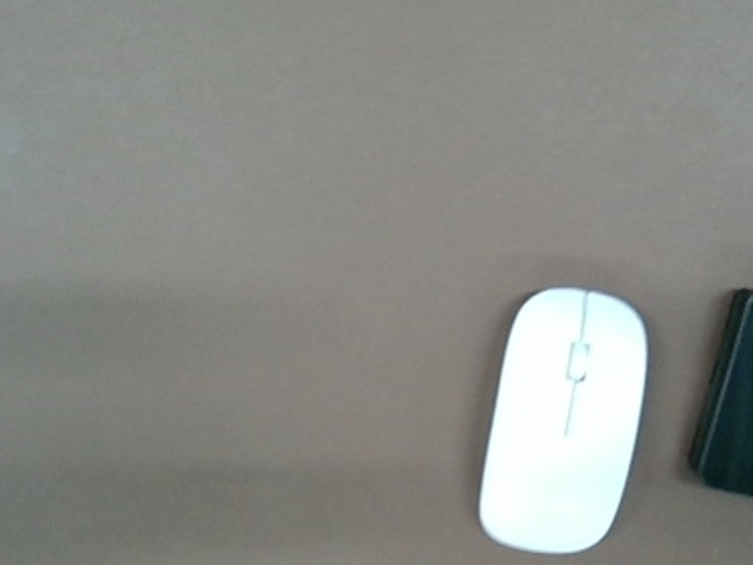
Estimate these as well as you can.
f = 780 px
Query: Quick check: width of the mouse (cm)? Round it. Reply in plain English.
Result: The width of the mouse is 6cm.
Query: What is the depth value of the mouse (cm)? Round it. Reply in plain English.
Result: From the viewpoint of this photo, the mouse is 30cm away.
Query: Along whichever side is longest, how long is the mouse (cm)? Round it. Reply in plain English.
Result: The estimated length of the mouse is 11cm.
